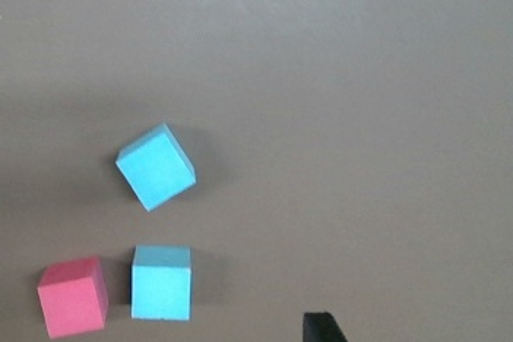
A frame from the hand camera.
Input: Packing a shelf left to right in the order shown in the photo, does the light blue cube seen at <154, 164> go in before or after the red block seen at <73, 293>? Format: JSON
Output: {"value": "after"}
Input: Trimming the image from the bottom edge upward, which of the light blue cube seen at <154, 164> or the red block seen at <73, 293> stays visible longer? Format: JSON
Output: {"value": "the light blue cube"}
Input: Reading the objects left to right like words in a sentence, does the red block seen at <73, 293> come after or before the light blue cube seen at <154, 164>? Format: JSON
Output: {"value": "before"}
